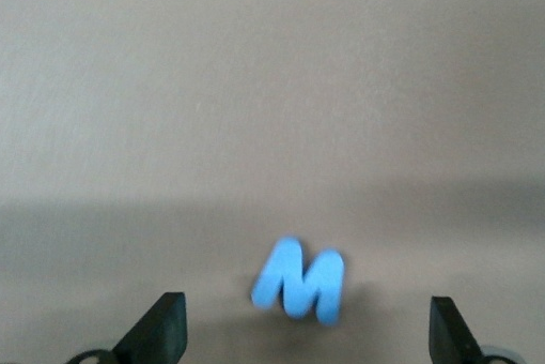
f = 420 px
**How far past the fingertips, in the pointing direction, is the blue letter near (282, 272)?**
0.017 meters

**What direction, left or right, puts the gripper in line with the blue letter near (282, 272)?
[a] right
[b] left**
[b]

